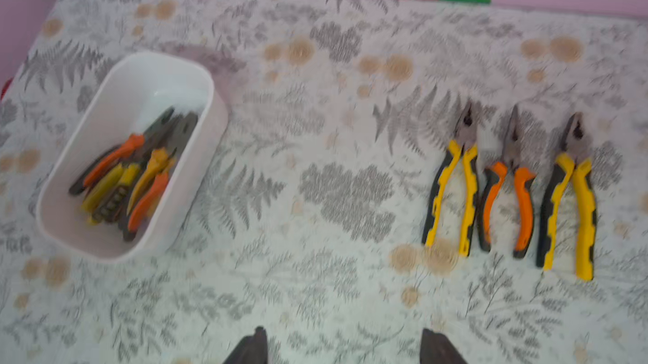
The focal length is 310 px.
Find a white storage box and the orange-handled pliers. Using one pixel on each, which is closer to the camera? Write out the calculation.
White storage box: pixel (151, 81), depth ~ 44.6 cm
Orange-handled pliers: pixel (511, 155), depth ~ 36.3 cm
Comparison: 36.3 < 44.6
Closer to the camera: orange-handled pliers
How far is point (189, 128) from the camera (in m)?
0.41
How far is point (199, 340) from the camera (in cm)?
35.7
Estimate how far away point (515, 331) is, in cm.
32.0
